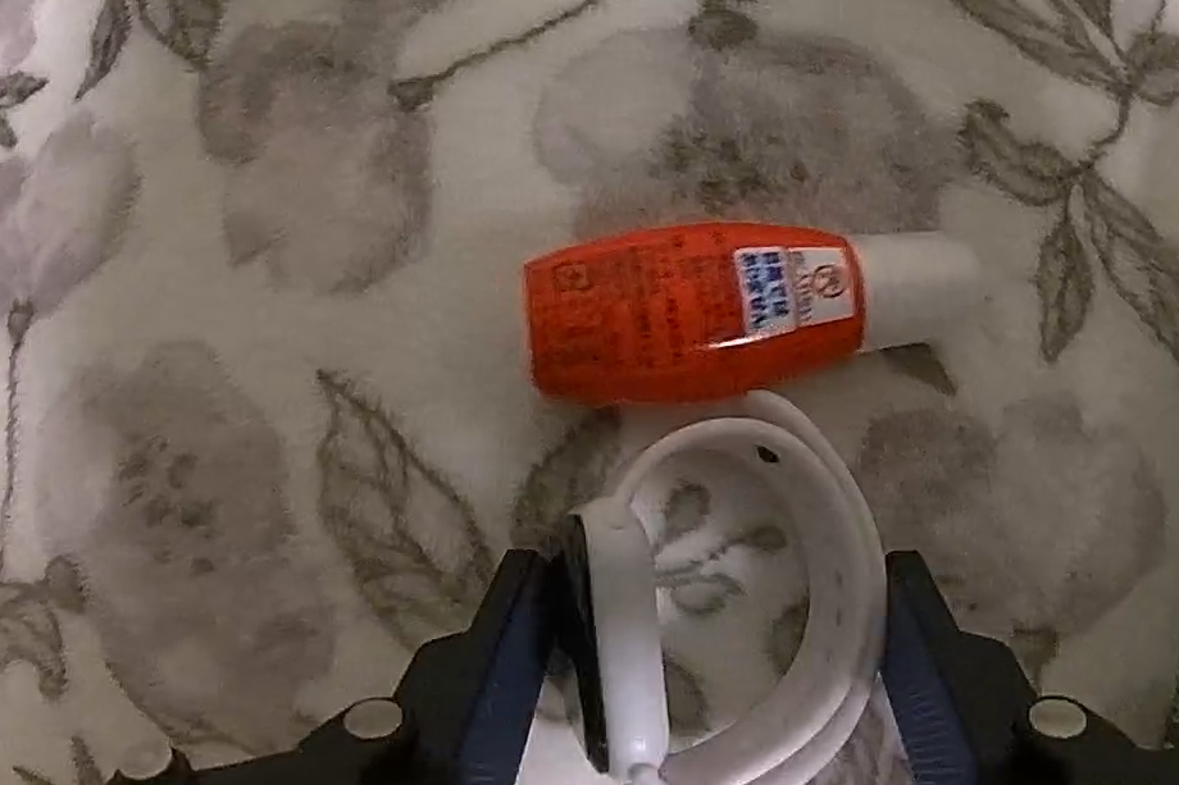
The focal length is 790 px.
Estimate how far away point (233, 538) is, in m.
0.099
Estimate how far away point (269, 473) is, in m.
0.101
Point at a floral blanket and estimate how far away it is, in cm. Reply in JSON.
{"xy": [156, 64], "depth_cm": 10.9}
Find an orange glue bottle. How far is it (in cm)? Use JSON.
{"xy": [691, 313], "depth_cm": 9.6}
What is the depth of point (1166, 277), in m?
0.119
